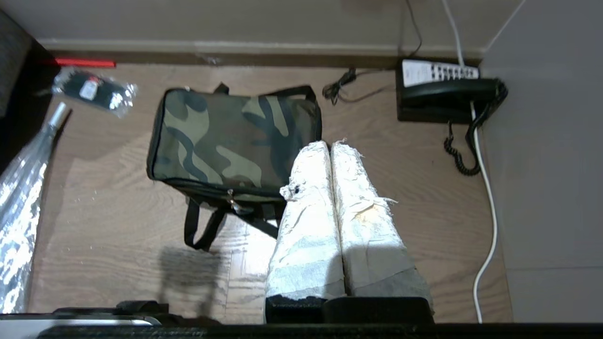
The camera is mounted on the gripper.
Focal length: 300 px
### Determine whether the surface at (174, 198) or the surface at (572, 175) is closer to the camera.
The surface at (572, 175)

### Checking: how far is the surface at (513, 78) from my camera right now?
0.642 m

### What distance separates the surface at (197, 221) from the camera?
0.588 m

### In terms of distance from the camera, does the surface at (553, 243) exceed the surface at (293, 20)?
Nope

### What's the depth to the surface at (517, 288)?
0.601 m

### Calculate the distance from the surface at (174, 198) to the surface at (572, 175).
0.780 m

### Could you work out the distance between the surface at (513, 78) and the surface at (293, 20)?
0.499 m

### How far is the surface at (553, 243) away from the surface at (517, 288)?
0.141 m

